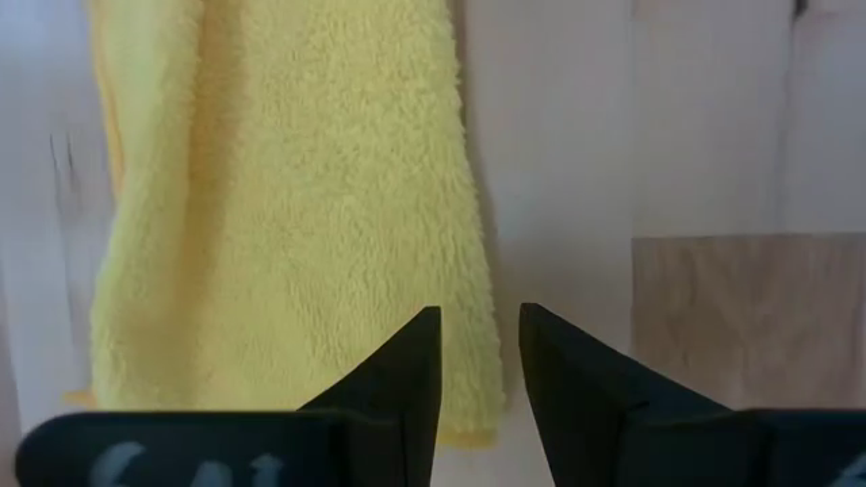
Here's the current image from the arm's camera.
the yellow cloth near (299, 225) ahead of fingertips along the gripper's pointing direction ... 3cm
the yellow cloth near (299, 225) left/right of gripper ... left
